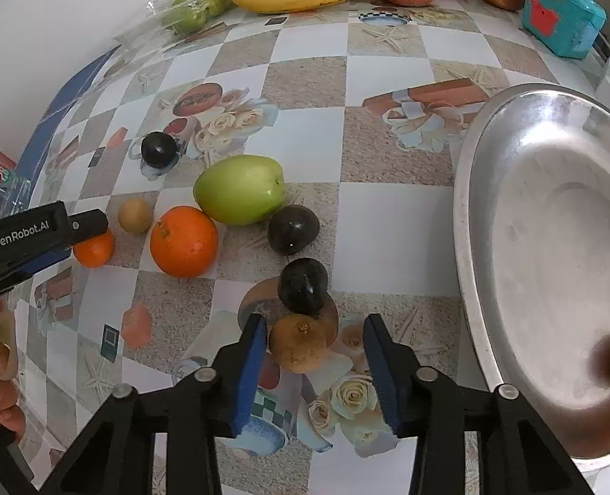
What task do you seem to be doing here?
picking up a fruit

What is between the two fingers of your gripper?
a round brown fruit

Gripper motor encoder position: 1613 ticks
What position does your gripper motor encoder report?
1613 ticks

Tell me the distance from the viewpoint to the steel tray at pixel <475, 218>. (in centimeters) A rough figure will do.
11

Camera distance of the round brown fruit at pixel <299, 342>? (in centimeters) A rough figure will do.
11

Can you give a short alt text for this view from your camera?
Robot gripper over fruit on a checkered tablecloth

